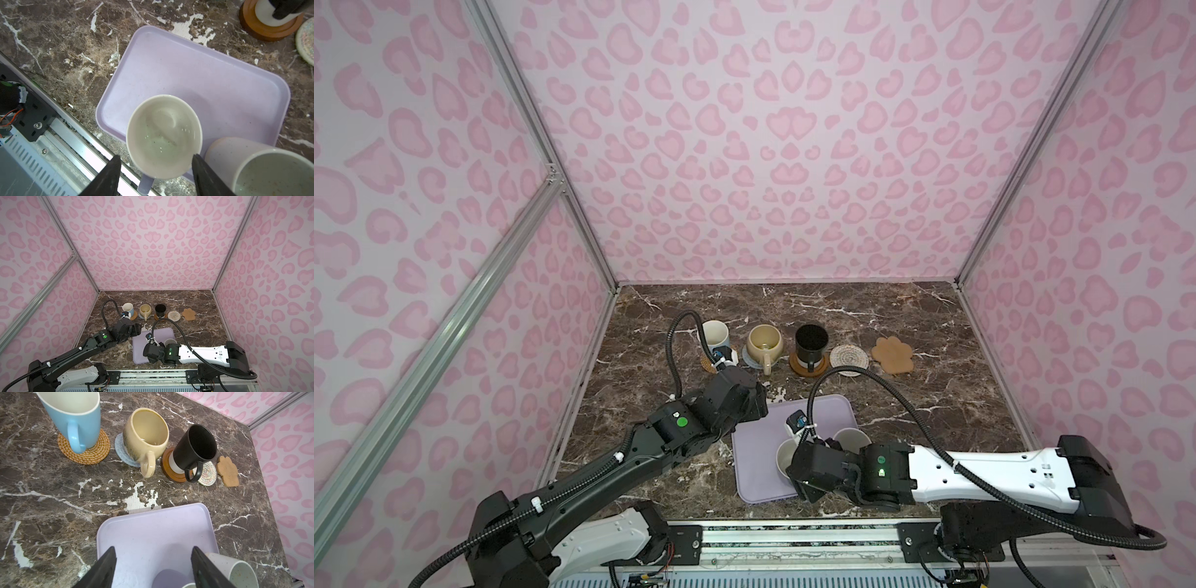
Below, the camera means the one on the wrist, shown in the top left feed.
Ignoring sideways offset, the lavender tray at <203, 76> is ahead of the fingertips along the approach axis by 15.0 cm.
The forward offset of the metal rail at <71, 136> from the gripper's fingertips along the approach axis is 10.9 cm.
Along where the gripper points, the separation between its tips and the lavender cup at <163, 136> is 8.7 cm.
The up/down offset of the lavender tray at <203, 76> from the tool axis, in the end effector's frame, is 2.5 cm up.
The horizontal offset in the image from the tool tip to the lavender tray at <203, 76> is 9.8 cm right.
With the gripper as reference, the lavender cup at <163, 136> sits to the right.
